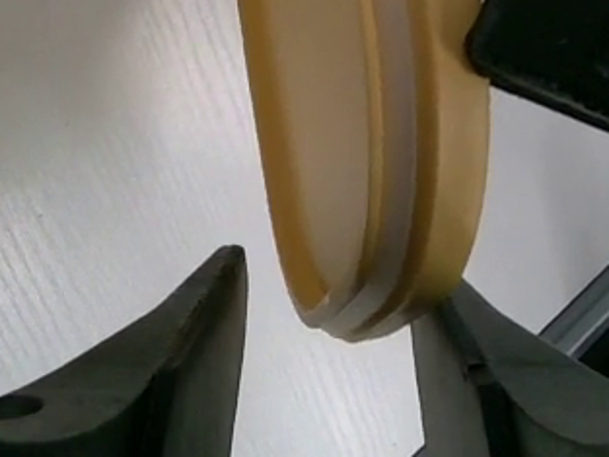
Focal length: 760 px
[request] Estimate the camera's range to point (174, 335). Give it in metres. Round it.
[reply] About 0.10 metres
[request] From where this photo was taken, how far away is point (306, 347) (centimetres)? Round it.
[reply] About 28 centimetres
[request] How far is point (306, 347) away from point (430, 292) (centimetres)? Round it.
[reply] About 18 centimetres
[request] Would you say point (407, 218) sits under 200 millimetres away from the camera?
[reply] Yes
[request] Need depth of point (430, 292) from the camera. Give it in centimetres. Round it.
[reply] About 10 centimetres
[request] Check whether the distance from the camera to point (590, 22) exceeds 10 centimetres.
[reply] No
